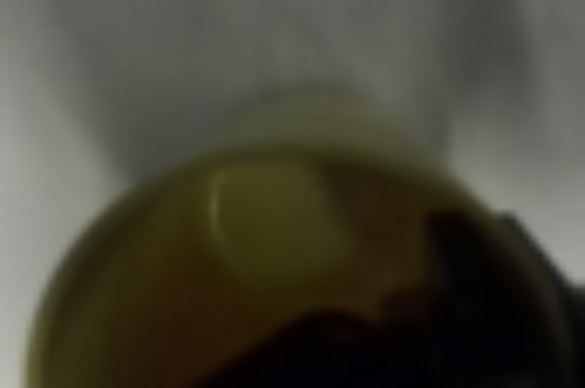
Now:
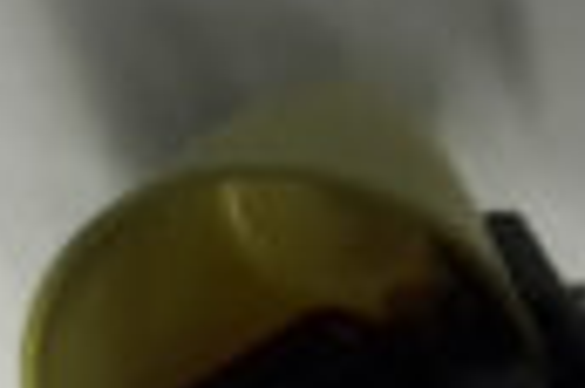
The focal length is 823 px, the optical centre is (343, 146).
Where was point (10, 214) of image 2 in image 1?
out of view
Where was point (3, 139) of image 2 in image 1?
out of view
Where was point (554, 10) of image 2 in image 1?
hidden
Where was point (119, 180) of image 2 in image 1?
out of view
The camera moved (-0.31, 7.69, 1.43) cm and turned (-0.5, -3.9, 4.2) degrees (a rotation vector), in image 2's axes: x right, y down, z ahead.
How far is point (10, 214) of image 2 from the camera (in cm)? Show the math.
Match in image 1: out of view, so can't triangulate
Depth ≈ 20.7 cm
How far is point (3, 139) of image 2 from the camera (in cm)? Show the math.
Match in image 1: out of view, so can't triangulate
Depth ≈ 20.0 cm
